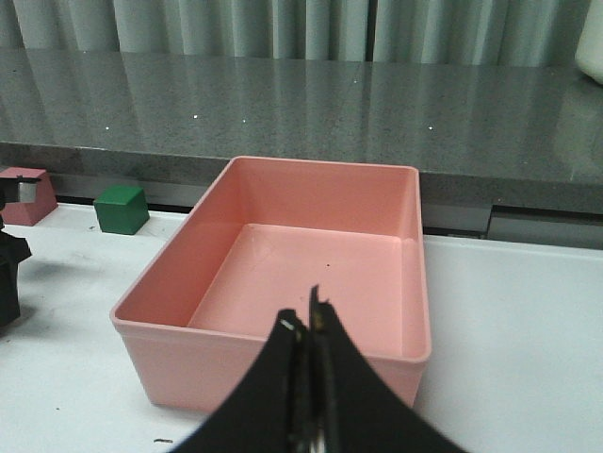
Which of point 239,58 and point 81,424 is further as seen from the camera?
point 239,58

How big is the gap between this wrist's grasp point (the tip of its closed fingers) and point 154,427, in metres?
0.33

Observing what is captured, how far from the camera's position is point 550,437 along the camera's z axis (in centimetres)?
37.5

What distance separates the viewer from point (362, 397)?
2.93 inches

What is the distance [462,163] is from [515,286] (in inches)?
6.67

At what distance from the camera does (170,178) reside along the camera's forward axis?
0.66 m

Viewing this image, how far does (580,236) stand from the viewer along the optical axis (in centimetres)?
60.5

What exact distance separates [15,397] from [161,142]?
0.38 metres

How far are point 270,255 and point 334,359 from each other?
50.3cm

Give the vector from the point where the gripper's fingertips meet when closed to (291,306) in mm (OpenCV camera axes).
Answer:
(-11, 67, 389)

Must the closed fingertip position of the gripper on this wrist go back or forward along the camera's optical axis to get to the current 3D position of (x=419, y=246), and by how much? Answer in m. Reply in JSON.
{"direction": "forward", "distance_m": 0.311}

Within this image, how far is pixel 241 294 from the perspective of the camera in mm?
522

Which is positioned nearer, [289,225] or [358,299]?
[358,299]

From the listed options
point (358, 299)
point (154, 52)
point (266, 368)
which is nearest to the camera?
point (266, 368)

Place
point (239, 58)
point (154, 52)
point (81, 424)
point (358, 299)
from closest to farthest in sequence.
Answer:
1. point (81, 424)
2. point (358, 299)
3. point (239, 58)
4. point (154, 52)

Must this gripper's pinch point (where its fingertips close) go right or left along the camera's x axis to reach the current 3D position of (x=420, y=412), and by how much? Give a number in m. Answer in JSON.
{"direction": "right", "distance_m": 0.100}

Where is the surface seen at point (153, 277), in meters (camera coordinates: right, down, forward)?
(-0.128, 0.055, 0.410)

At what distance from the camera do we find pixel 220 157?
635 millimetres

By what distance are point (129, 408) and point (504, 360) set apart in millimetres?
344

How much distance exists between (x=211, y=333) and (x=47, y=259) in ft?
1.20

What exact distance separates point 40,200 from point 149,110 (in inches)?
9.31

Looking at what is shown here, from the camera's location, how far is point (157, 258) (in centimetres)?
41.7

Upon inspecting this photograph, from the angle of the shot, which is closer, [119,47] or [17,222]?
[17,222]

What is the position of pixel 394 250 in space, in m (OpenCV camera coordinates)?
(0.123, 0.045, 0.596)

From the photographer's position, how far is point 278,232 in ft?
2.08

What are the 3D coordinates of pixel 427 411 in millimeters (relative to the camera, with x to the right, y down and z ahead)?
(109, 166, 396)

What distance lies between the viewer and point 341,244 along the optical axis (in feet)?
1.99
